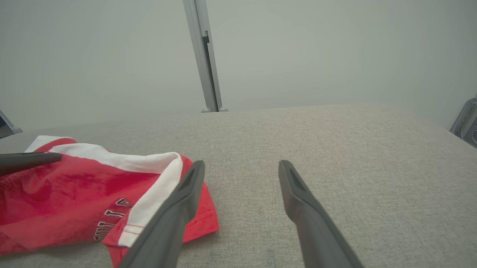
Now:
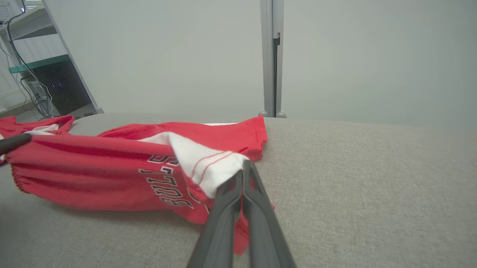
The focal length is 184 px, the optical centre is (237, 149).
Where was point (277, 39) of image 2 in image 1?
[206, 37]
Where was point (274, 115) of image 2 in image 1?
[216, 111]
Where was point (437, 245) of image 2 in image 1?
[336, 190]
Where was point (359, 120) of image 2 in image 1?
[290, 106]
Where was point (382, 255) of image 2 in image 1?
hidden
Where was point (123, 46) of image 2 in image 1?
[36, 54]
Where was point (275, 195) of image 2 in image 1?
[211, 179]
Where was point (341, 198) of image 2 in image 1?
[265, 170]
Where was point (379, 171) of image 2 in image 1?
[295, 144]
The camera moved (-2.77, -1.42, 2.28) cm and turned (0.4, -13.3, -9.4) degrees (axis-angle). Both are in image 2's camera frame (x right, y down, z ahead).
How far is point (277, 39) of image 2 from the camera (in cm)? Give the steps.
In image 1: (206, 37)
Lens distortion: small
With the camera's turn undone = (206, 37) rotated by (-0.4, 13.3, 9.4) degrees = (267, 39)
Disparity in x = 267 - 277 = -10 px
Pixels from centre = 267 - 237 = 30 px
Depth = (focal length * move right - pixels from centre * move ahead) / disparity = (184 * (-2.77) - 30 * 2.28) / (-10) = (-509.68 - 68.4) / (-10) = -578.08 / (-10) = 57.8 cm
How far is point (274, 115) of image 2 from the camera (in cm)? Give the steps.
In image 1: (216, 111)
Lens distortion: small
With the camera's turn undone = (216, 111) rotated by (-0.4, 13.3, 9.4) degrees = (265, 113)
Disparity in x = 265 - 274 = -9 px, too small to triangulate
Depth by eye ≈ 74.3 cm
